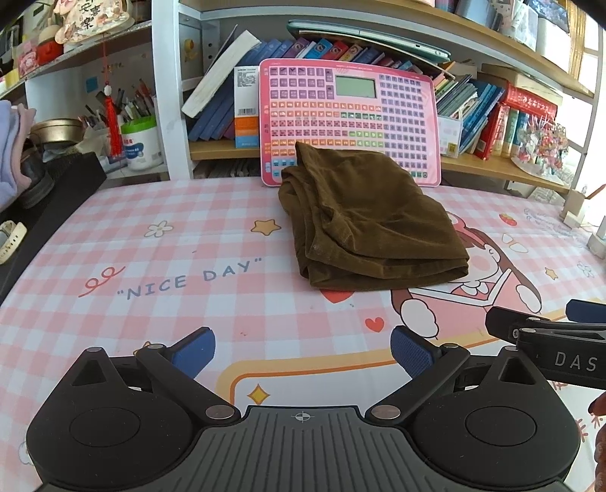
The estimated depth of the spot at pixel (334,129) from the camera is 40.4 cm.
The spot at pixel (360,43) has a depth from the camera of 37.6 cm.
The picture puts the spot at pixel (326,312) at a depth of 23.6 cm.
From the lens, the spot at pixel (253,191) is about 40.4 cm away.
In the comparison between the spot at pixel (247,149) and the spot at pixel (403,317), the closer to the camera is the spot at pixel (403,317).
